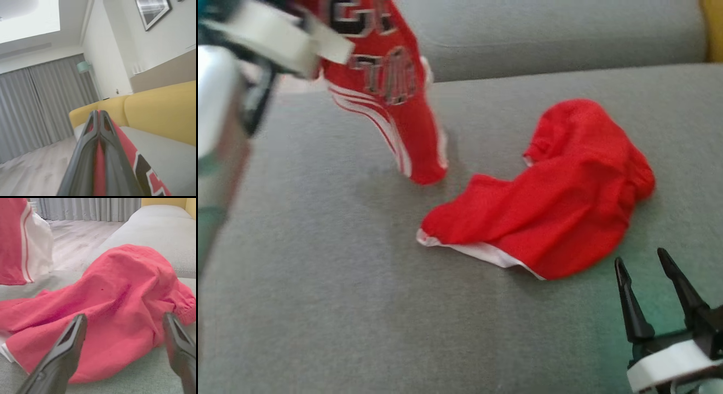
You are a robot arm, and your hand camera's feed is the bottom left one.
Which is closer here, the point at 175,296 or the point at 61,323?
the point at 61,323

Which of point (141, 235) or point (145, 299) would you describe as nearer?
point (145, 299)

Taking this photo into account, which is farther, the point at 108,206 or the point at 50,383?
the point at 108,206

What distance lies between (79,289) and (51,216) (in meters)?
4.141

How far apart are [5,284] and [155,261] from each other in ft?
0.792

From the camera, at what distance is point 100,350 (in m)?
0.192

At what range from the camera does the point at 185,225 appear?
1066 millimetres

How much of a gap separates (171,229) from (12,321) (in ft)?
2.911

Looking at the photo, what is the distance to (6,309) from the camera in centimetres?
25.6

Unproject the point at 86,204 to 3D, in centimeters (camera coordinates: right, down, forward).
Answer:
(-20.6, -170.6, 366.6)

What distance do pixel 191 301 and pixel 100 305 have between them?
11.8cm

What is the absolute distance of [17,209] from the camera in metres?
0.323

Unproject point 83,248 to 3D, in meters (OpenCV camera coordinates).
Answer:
(-0.144, -0.497, 2.055)

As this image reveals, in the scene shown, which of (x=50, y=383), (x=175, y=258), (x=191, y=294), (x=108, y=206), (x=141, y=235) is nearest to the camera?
(x=50, y=383)

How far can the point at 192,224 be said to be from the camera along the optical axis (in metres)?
1.146

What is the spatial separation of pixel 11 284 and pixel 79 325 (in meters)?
0.269

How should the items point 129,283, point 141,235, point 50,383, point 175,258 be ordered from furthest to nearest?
point 141,235 > point 175,258 > point 129,283 > point 50,383

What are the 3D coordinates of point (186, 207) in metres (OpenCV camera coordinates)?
(1.078, -1.089, 2.252)

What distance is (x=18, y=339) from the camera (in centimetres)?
18.7

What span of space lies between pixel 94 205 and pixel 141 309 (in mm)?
3835

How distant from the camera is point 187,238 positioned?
0.762 metres

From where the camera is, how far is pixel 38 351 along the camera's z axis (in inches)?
7.31

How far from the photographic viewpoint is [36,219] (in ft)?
1.164
